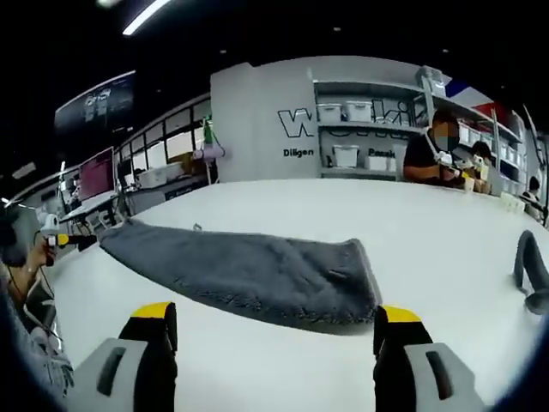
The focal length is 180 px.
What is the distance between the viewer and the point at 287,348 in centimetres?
13.8

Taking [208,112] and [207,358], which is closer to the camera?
[207,358]

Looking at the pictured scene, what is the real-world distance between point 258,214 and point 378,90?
2473 millimetres

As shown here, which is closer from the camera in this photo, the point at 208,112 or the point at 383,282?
the point at 383,282

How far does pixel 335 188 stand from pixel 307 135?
2065 mm

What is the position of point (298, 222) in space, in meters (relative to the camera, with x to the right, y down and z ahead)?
(0.053, 0.004, 0.415)

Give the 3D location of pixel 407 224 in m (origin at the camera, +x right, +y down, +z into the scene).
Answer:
(0.310, 0.007, 0.343)

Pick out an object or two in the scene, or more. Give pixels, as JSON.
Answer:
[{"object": "seated person", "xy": [434, 154]}]

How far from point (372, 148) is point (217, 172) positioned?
2.504m

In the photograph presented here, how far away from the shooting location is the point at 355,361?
0.111m

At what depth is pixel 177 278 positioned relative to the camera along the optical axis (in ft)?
0.733

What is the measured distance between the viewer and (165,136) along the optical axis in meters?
3.572

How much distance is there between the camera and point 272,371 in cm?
11.6

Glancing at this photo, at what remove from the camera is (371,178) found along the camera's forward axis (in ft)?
7.256

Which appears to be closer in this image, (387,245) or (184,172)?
(387,245)

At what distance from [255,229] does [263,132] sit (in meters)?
2.599

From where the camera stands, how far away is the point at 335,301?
163mm

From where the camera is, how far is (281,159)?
2.707m
